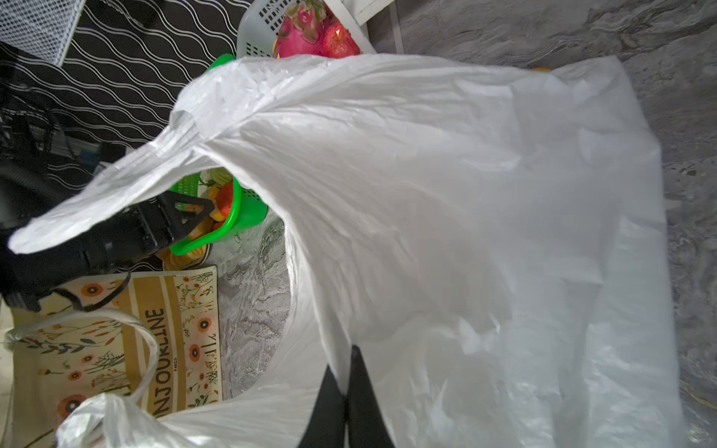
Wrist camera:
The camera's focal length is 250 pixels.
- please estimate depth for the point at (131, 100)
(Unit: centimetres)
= 60.5
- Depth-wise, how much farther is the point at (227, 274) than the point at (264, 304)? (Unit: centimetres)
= 8.6
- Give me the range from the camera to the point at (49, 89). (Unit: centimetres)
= 54.4
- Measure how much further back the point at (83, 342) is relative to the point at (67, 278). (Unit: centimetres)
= 10.8
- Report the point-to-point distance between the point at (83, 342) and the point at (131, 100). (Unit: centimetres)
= 51.4
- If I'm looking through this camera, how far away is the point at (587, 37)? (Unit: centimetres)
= 26.1
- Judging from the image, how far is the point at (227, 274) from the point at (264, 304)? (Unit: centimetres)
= 14.6
